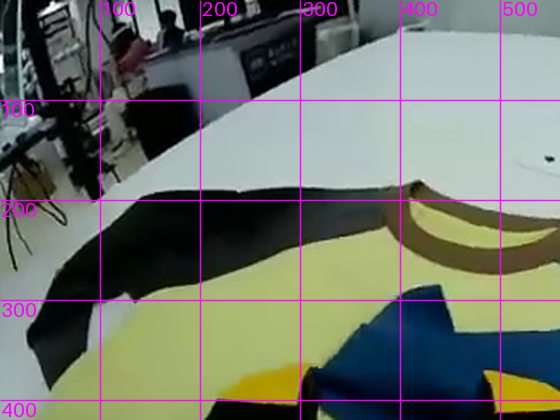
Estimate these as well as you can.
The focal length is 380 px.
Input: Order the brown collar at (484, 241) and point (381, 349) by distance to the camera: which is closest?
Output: Point (381, 349).
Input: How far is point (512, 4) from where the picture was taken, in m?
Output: 0.712m.
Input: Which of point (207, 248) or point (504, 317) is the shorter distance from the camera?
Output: Point (504, 317).
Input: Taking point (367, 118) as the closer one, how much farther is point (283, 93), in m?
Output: 0.191m.
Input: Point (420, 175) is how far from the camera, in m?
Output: 0.296m.
